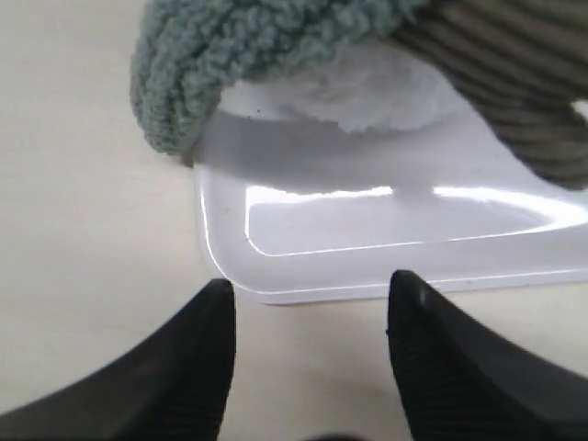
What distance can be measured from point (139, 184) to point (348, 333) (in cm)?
11.9

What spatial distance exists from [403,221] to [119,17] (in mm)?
174

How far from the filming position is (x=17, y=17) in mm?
243

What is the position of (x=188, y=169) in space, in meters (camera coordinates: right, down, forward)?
(-0.049, -0.016, 0.215)

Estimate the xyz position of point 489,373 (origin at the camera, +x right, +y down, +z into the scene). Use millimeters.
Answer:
(29, 26, 69)

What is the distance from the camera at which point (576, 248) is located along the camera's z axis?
18.3 cm

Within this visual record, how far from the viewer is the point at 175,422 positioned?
0.069 metres

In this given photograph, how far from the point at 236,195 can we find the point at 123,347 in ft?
0.280

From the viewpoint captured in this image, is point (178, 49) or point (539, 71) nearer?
point (539, 71)

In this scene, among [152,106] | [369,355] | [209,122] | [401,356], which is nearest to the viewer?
[401,356]

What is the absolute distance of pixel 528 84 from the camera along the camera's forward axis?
8.0cm

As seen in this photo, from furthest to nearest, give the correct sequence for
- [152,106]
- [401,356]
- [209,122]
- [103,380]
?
[209,122] > [152,106] > [401,356] > [103,380]

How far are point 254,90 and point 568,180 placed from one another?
0.151 m

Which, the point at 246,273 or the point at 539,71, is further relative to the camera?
the point at 246,273

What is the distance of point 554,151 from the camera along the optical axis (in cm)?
8.7

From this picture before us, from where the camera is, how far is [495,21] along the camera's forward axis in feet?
0.248

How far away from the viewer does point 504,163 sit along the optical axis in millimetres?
192

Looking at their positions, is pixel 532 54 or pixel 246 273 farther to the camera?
pixel 246 273

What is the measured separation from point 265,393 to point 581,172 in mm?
152

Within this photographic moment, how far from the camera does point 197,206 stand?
0.211m

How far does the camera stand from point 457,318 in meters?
0.090

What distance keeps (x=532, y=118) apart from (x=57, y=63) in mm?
230

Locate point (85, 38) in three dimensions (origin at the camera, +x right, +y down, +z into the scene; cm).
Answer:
(-10.6, -8.4, 23.4)
